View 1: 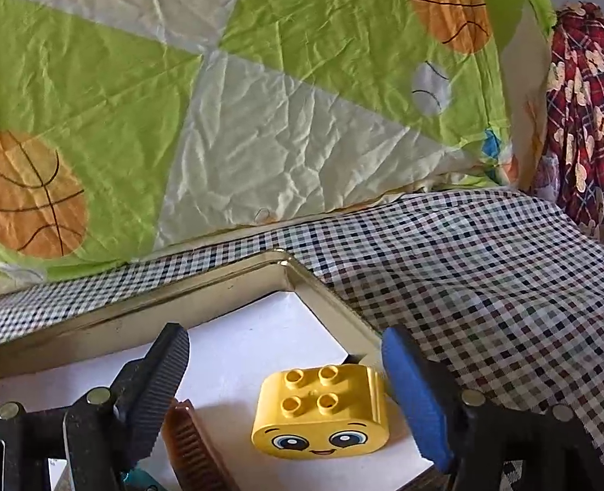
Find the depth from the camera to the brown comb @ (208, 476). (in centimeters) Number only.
12.8
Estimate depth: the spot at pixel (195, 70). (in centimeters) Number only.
28.6
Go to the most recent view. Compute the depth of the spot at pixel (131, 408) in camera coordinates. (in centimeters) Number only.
7.0
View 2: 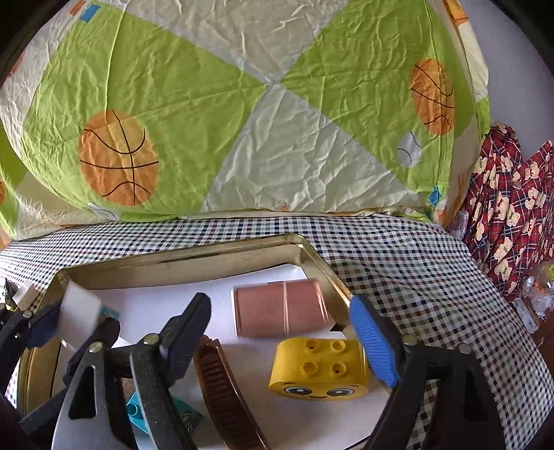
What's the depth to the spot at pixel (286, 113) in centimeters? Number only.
25.7
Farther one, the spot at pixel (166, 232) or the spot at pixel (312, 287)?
spot at pixel (166, 232)
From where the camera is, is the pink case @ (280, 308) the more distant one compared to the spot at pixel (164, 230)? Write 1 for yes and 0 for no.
0
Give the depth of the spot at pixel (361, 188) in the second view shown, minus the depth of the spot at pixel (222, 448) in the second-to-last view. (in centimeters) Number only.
17.9
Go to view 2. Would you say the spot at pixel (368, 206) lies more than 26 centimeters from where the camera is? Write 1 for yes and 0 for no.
1
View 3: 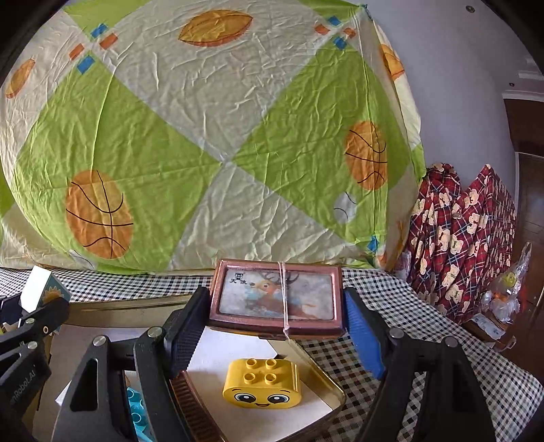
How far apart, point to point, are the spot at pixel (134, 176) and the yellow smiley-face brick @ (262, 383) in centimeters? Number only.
34.0
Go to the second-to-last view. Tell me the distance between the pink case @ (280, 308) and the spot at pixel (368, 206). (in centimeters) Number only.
27.3
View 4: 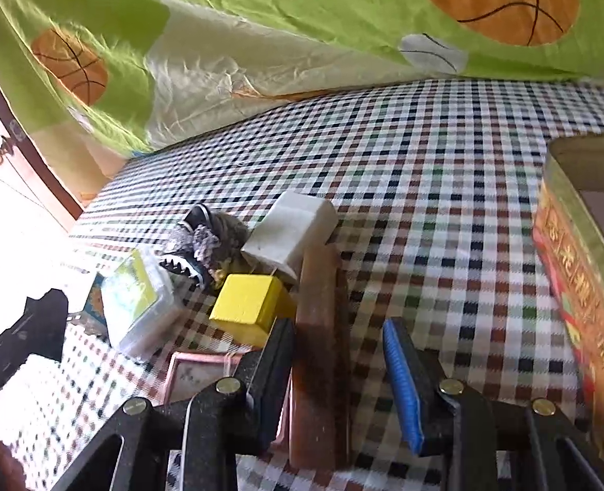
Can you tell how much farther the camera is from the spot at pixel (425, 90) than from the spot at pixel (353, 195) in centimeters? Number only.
6.3
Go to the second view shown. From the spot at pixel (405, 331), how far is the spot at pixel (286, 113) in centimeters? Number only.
30.4
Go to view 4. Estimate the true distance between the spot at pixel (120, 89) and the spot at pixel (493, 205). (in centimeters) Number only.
45.3
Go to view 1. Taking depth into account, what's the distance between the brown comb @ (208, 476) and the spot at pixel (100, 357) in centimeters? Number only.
15.4
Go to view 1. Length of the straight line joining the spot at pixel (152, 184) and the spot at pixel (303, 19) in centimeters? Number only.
23.5
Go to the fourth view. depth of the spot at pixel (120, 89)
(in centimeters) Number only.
34.6
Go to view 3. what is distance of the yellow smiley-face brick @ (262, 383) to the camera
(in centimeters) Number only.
12.9
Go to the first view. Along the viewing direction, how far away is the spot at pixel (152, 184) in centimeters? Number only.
32.0
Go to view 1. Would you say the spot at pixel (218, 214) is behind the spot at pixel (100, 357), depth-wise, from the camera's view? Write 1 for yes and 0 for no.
1
